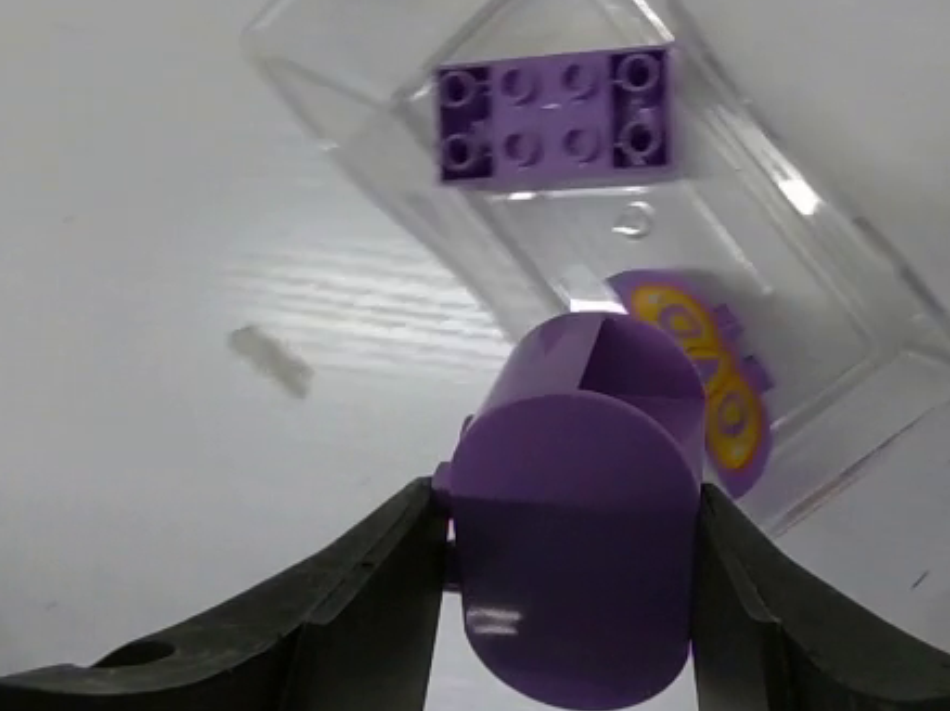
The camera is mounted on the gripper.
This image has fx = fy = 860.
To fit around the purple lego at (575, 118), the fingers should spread 3cm.
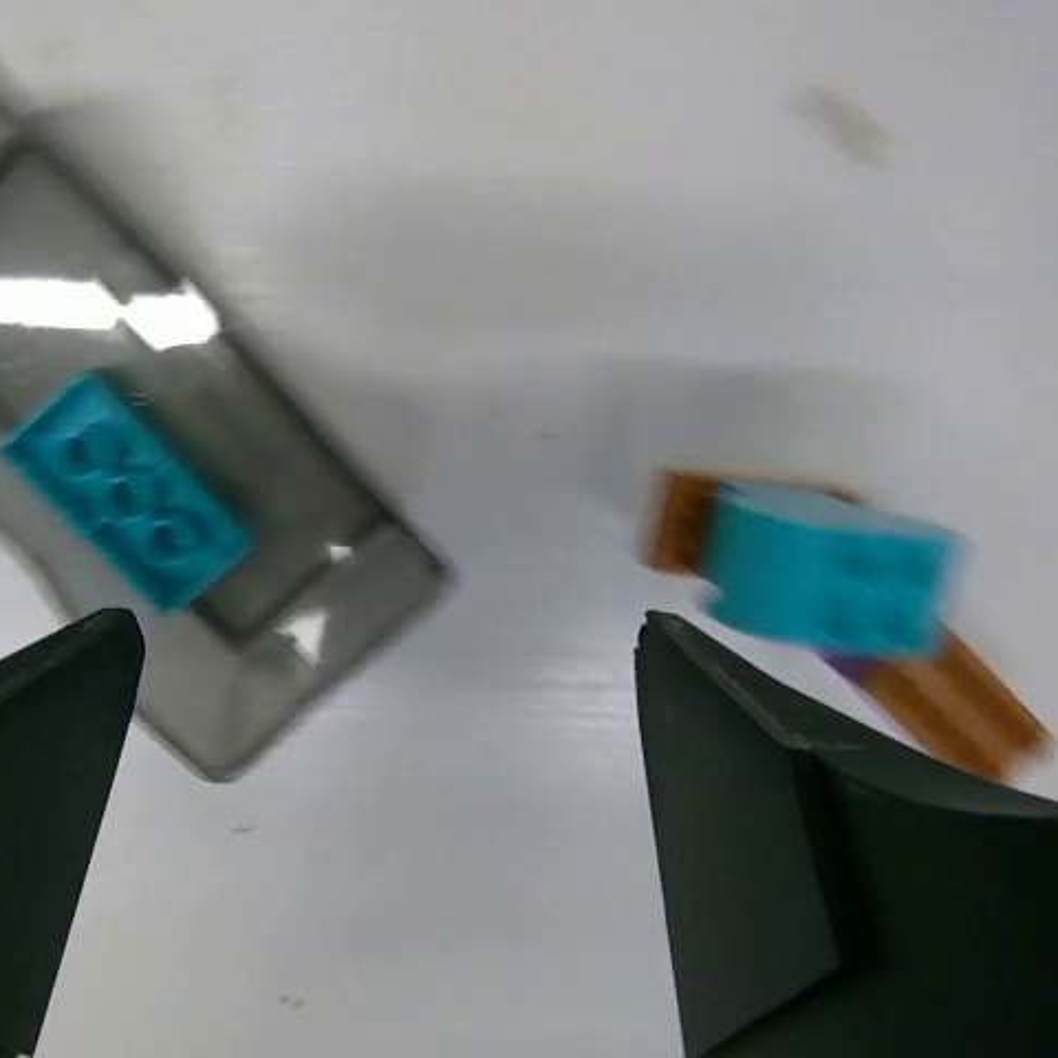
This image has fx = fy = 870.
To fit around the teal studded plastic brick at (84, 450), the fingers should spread 3cm.
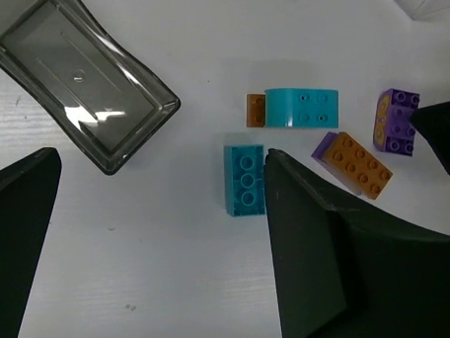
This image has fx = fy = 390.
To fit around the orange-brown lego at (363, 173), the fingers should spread 3cm.
